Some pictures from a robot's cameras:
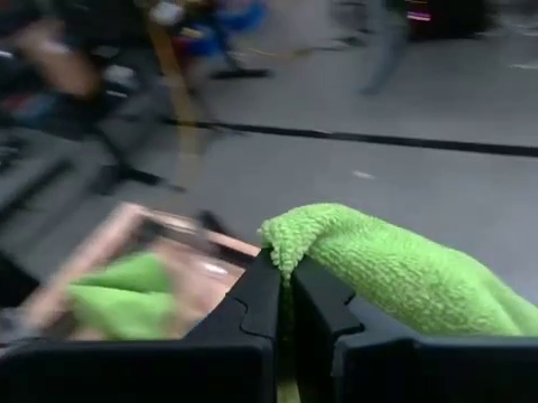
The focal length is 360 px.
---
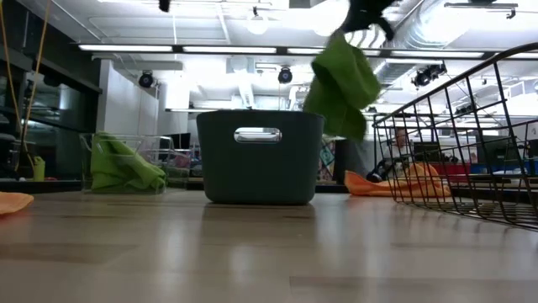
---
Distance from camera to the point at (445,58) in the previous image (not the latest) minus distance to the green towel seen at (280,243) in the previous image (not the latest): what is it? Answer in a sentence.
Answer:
The depth of the point at (445,58) in the previous image (not the latest) exceeds that of the green towel seen at (280,243) in the previous image (not the latest) by 2.34 m.
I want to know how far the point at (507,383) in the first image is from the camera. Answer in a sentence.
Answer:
The range from the camera to the point at (507,383) in the first image is 0.04 m.
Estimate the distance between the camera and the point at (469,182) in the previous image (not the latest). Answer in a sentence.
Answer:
Judging by eye, the point at (469,182) in the previous image (not the latest) is 1.69 m from the camera.
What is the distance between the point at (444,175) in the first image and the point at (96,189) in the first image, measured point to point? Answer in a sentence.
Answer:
The segment joining the point at (444,175) in the first image and the point at (96,189) in the first image has a length of 2.52 m.
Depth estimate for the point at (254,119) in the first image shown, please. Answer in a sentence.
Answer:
The depth at the point at (254,119) in the first image shown is 2.79 m.
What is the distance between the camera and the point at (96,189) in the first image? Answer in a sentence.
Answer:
Looking through the camera, the point at (96,189) in the first image is about 2.91 m away.
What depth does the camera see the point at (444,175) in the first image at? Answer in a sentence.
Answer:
Judging by eye, the point at (444,175) in the first image is 1.78 m from the camera.
